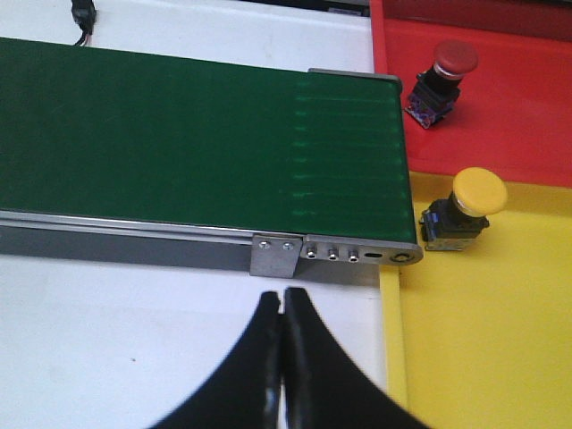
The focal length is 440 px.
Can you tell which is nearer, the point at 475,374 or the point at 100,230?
the point at 100,230

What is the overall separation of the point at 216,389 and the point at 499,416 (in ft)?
0.997

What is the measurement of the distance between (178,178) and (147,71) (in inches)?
3.97

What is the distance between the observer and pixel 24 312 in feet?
1.022

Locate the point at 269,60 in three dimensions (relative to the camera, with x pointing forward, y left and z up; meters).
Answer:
(0.463, 0.014, 0.151)

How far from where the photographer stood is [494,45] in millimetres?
508

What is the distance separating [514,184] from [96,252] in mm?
341

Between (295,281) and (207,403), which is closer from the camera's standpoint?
(207,403)

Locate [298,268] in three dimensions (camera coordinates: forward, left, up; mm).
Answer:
(346, -13, -51)

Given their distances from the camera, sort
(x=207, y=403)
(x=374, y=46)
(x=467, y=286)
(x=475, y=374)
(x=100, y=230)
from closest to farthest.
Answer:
(x=207, y=403)
(x=100, y=230)
(x=475, y=374)
(x=467, y=286)
(x=374, y=46)

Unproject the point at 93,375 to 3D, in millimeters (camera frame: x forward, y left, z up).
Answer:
(295, 126, -114)

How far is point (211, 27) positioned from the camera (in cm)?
47.9

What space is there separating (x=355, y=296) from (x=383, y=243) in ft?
0.232

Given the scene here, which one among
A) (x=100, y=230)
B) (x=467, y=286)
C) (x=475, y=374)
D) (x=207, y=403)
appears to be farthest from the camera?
(x=467, y=286)

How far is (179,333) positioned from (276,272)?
0.082 m

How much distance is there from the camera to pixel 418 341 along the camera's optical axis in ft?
1.064

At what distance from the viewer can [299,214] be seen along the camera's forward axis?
29.2 cm

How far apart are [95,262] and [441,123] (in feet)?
1.112

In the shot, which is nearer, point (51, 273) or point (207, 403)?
point (207, 403)

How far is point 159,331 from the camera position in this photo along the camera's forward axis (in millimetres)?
313

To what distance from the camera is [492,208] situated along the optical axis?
0.300m

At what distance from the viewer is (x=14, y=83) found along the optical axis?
0.320 metres

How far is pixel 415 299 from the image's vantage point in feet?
1.119
